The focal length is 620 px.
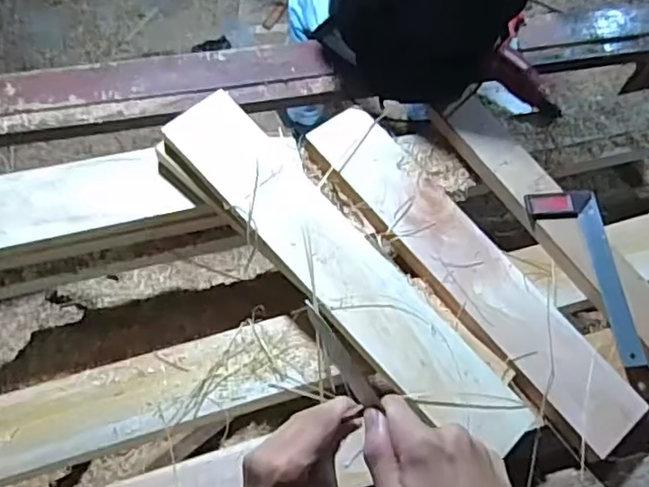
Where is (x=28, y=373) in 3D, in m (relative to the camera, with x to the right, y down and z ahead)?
(-0.518, 0.228, 1.110)

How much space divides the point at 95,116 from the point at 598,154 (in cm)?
96.6

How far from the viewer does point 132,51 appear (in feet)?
6.362

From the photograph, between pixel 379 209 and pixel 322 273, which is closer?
pixel 322 273

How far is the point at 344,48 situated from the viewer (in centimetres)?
116.7

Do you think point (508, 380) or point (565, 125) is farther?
point (565, 125)

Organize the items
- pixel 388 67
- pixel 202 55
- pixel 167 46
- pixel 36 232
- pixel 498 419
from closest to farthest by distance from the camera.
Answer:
pixel 498 419 < pixel 36 232 < pixel 388 67 < pixel 202 55 < pixel 167 46

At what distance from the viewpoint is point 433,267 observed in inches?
38.24

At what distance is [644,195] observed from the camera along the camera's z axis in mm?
1672

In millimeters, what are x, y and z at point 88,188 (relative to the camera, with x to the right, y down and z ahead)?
(-370, -86, 992)

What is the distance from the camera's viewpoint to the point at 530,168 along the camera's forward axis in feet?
3.494

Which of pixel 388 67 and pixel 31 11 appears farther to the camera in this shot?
pixel 31 11

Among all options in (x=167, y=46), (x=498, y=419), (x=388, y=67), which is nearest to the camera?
(x=498, y=419)

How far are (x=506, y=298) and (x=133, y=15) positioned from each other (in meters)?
1.637

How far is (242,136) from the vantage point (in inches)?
37.70

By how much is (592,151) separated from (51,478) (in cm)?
121.2

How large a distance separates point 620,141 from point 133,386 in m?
1.009

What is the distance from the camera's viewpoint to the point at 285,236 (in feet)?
2.991

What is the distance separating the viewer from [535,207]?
103.3 cm

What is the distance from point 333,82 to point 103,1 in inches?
48.05

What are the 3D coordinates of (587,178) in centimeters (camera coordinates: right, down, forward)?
(72.1, -17.9, 166.8)

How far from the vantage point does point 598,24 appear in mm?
1339

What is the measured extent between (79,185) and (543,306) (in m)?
0.750
